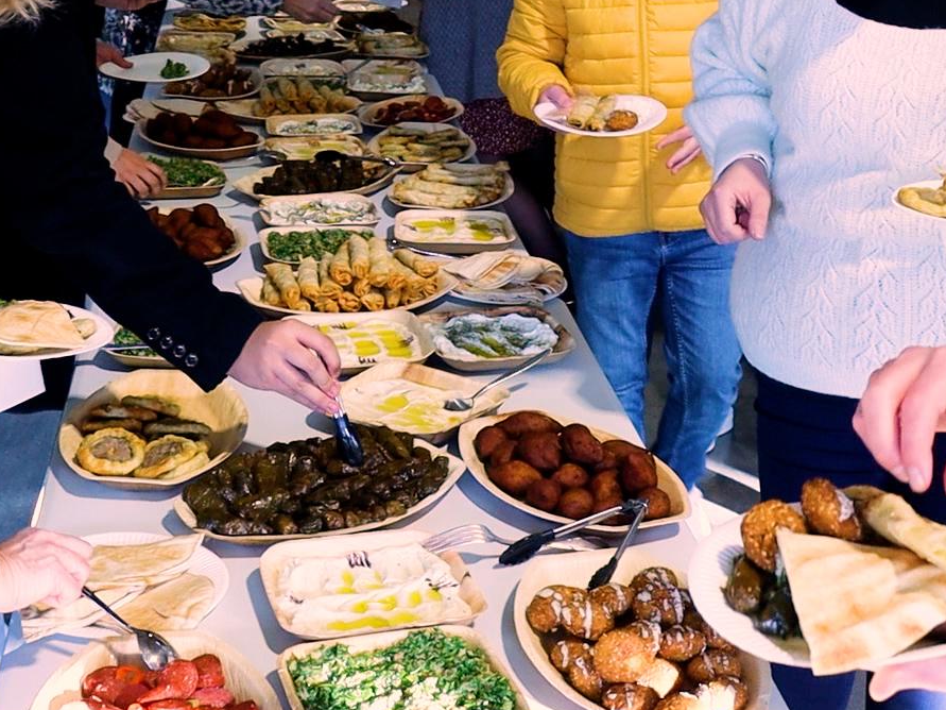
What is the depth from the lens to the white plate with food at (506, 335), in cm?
246.3
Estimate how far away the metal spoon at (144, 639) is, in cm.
155.7
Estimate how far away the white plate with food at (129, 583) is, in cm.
171.7
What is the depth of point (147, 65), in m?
4.270
